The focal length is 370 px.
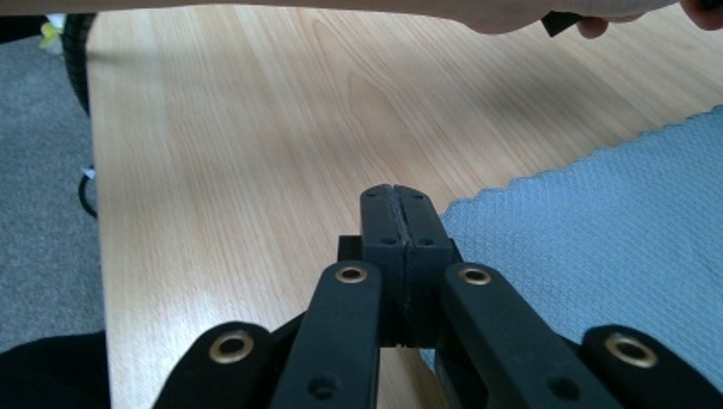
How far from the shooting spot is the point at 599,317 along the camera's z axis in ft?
0.469

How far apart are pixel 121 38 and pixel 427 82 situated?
18.9 centimetres

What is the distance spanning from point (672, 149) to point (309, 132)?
19.0 centimetres

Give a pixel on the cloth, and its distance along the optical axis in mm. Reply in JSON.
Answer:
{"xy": [616, 230], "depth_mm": 165}

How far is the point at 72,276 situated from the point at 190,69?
0.773m

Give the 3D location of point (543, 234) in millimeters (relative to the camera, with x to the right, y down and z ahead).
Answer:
(80, 13, 163)

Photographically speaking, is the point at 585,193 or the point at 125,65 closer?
the point at 585,193

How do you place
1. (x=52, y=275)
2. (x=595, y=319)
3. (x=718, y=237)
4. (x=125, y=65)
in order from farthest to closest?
(x=52, y=275), (x=125, y=65), (x=718, y=237), (x=595, y=319)

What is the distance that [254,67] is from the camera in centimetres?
21.7

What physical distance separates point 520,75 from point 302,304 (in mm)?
186

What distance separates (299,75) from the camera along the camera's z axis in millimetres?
215

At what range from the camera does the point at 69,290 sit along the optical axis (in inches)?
29.30

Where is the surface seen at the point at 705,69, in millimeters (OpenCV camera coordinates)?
(219, -86, 235)

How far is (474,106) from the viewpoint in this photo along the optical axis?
0.680 ft

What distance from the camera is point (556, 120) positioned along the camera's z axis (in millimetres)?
204

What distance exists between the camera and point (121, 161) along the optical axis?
176 millimetres

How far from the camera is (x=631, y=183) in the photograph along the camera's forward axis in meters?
0.180
